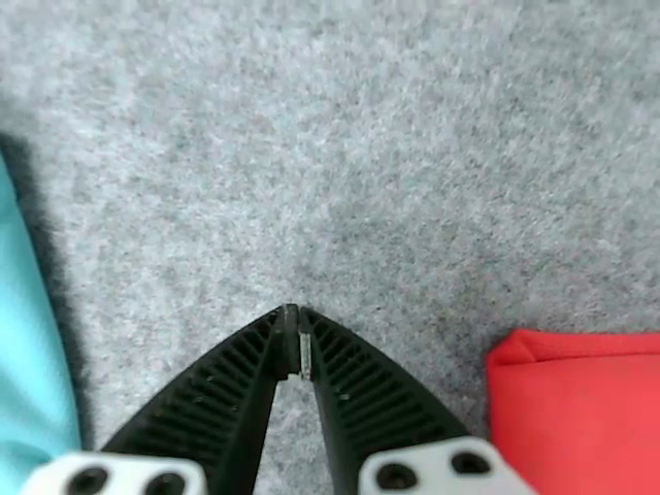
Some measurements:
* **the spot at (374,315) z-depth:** 5.2 inches
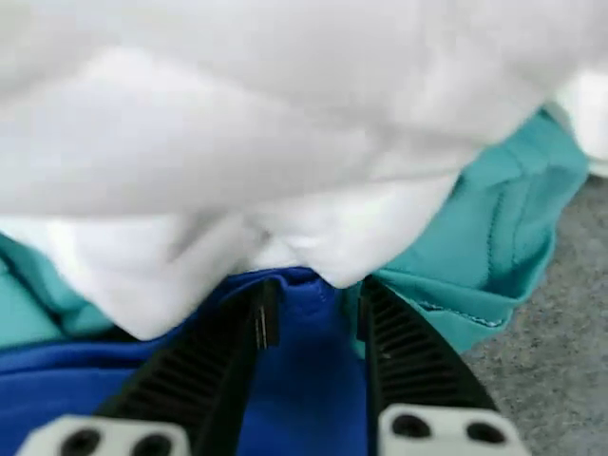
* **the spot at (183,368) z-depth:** 3.7 inches
